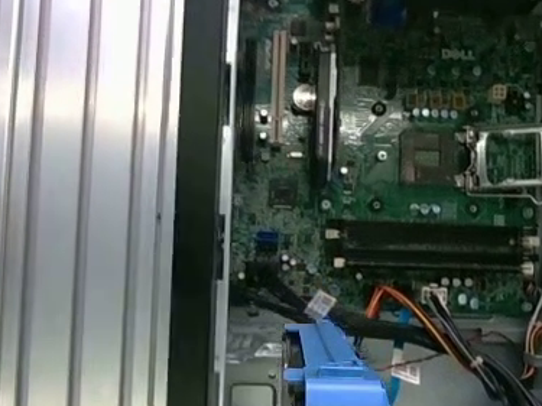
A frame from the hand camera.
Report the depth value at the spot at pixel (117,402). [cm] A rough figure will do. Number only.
44

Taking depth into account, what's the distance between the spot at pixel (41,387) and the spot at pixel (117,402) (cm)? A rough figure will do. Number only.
6

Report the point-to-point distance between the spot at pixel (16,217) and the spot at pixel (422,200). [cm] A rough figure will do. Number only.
32

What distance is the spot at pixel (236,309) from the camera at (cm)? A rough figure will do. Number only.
44

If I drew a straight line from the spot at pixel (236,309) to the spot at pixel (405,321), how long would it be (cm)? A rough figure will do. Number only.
13

